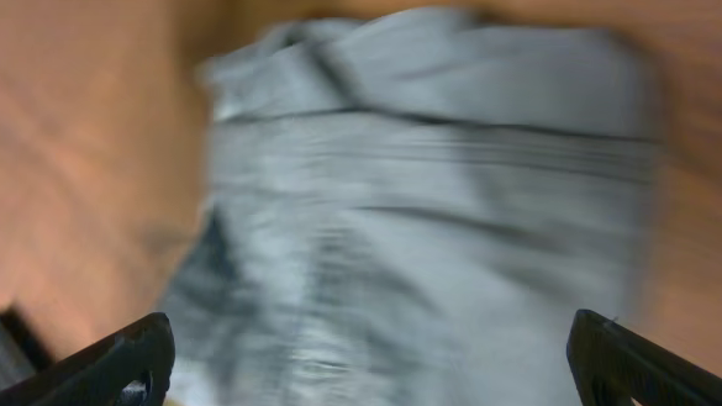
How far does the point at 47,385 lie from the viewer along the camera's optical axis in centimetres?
6.4

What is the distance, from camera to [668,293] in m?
0.200

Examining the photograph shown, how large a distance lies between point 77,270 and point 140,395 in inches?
14.95

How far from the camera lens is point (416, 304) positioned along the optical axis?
252mm

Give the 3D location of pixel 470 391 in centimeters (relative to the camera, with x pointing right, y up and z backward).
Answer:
(6.5, -11.2, -23.6)

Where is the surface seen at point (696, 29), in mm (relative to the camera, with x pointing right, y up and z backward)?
(173, 90, -200)

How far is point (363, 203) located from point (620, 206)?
0.479 ft

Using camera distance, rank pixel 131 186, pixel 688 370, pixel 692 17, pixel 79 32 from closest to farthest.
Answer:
1. pixel 688 370
2. pixel 692 17
3. pixel 131 186
4. pixel 79 32

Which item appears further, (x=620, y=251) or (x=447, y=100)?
(x=447, y=100)

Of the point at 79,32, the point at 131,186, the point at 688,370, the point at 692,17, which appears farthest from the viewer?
the point at 79,32

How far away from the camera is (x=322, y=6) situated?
293 mm

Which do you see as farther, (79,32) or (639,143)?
(79,32)

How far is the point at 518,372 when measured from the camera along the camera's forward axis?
22.6cm

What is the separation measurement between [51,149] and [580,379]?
0.507 metres

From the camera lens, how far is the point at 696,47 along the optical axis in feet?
0.655

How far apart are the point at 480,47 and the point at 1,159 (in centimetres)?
52.7

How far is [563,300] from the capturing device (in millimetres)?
219

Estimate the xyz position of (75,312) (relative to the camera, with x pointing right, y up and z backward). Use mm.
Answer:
(-274, -105, -387)

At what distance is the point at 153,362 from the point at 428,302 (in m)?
0.184

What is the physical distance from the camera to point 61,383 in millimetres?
66

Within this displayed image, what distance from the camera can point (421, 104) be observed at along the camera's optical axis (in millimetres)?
256

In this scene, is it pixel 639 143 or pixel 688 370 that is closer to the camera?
pixel 688 370

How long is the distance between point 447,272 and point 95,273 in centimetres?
33.2
